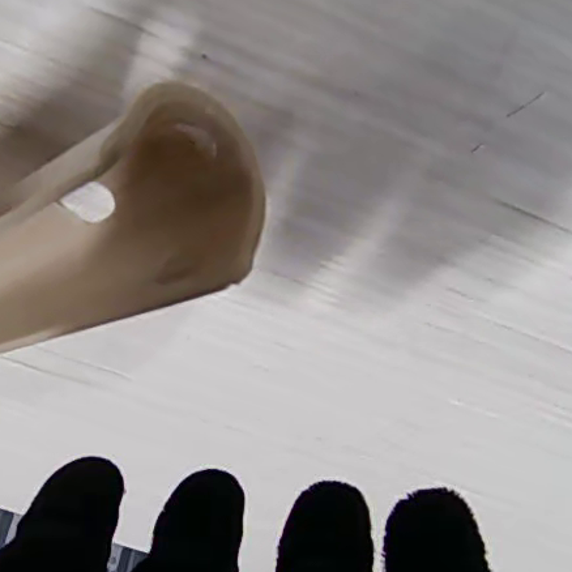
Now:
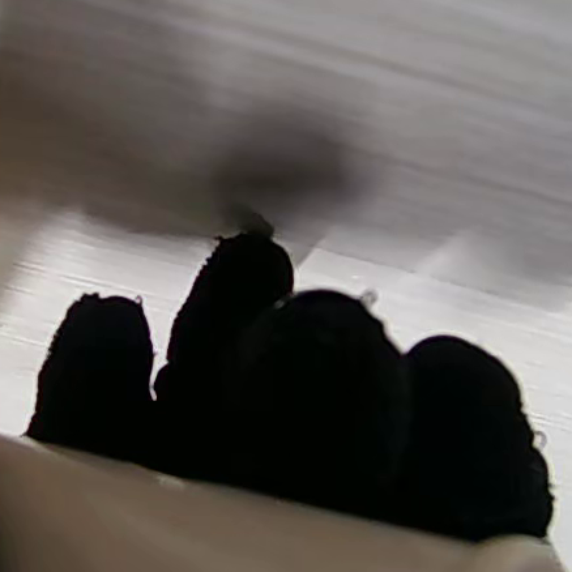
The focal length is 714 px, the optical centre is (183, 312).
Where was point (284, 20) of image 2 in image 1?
out of view
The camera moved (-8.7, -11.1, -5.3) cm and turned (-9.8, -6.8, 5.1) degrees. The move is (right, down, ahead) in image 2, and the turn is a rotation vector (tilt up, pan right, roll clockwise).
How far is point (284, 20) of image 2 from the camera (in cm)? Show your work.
In image 1: out of view, so can't triangulate
Depth ≈ 7.8 cm
